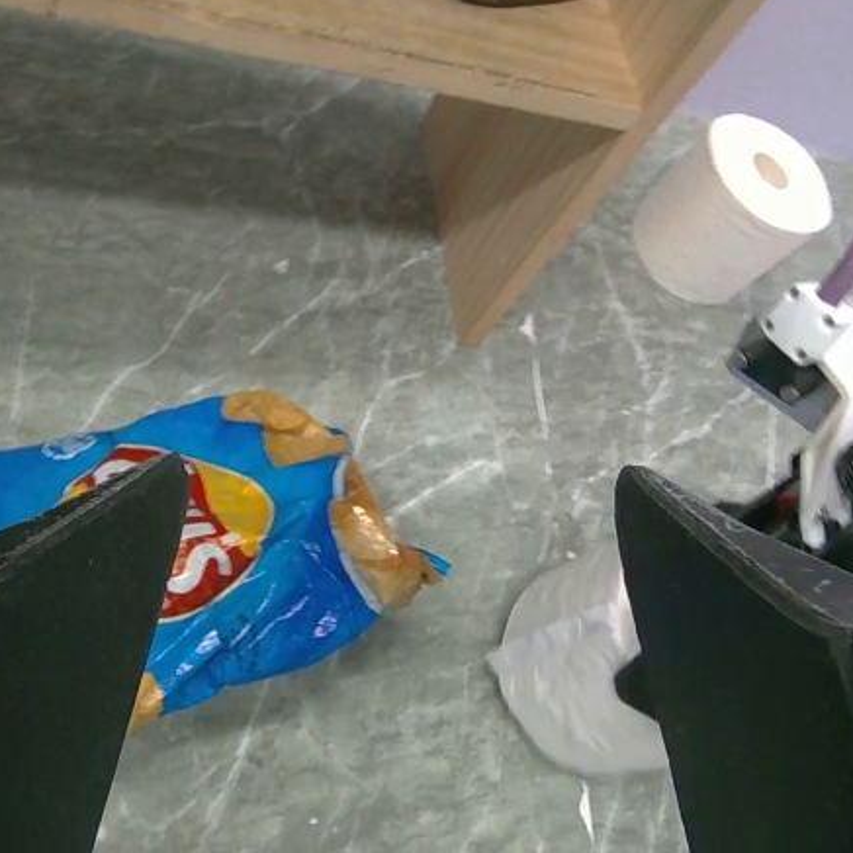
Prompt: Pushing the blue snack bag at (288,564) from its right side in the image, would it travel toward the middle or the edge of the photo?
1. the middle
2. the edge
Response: 2

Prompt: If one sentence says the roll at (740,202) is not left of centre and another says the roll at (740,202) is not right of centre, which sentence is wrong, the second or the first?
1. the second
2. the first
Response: 1

